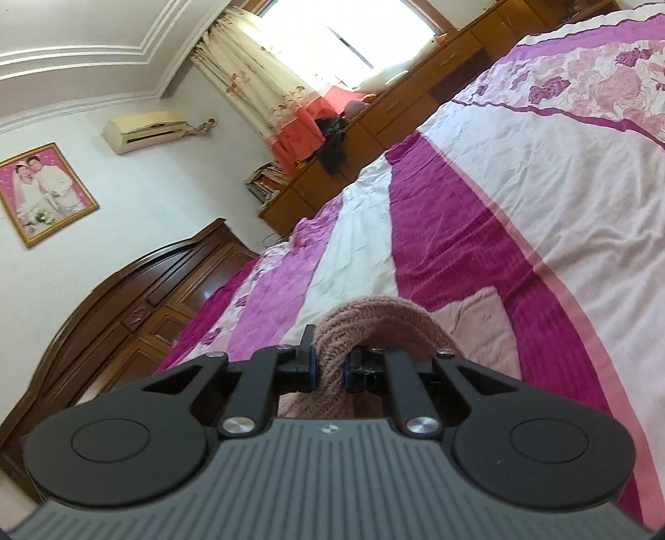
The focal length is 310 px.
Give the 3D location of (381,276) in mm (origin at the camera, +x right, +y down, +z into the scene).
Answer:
(84, 28, 518)

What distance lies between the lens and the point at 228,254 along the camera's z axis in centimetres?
199.0

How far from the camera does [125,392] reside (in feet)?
0.191

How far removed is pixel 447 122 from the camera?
39.40 inches

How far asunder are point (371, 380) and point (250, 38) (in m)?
2.993

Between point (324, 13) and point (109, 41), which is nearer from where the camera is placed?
point (109, 41)

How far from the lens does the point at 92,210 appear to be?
1.435m

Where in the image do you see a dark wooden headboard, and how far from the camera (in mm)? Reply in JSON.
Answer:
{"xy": [137, 291], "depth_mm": 1398}

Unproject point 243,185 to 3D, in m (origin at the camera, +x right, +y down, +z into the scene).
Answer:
(-0.841, -0.705, 2.837)

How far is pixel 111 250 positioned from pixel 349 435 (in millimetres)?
1848

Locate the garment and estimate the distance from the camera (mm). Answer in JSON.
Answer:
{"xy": [482, 328], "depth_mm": 249}

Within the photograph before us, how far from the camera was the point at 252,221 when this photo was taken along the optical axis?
2627 mm

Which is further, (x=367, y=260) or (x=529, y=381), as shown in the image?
(x=367, y=260)

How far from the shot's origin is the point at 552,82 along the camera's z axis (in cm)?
45.5

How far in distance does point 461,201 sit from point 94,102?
9.323 feet

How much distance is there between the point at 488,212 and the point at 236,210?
2429 mm

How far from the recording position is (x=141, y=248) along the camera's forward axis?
62.65 inches

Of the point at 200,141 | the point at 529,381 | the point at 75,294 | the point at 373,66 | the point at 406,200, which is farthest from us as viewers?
the point at 200,141

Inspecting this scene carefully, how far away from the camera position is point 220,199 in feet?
8.103
